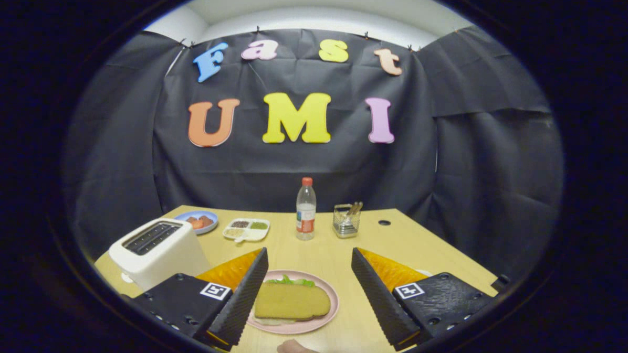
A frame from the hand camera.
Which of the small blue plate at pixel <198, 216> and the pink plate at pixel <332, 299> is the camera farther from?
=> small blue plate
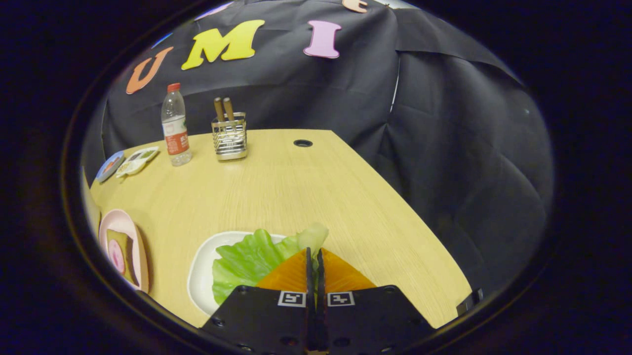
Which of the wooden table at pixel <296, 197> and the point at <261, 148> is the camera farther from?
=> point at <261, 148>
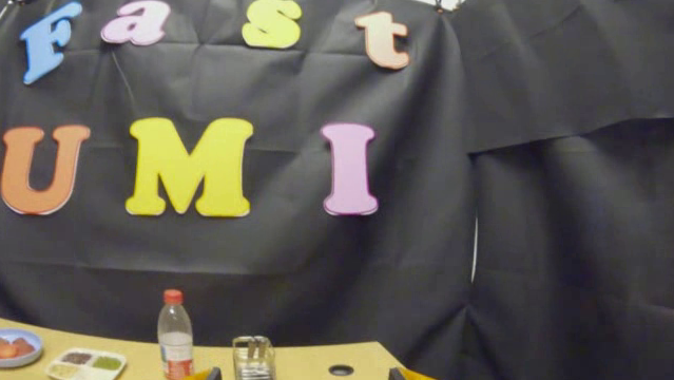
Which of the point at <205, 79> and the point at <456, 134> is the camera farther from?
=> point at <456, 134>
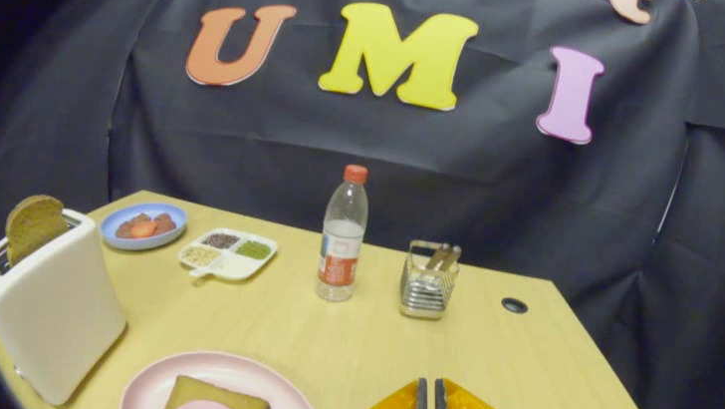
Which of the wooden table at pixel <356, 335> and the white divided tray at pixel <227, 254> is the camera farther from?
=> white divided tray
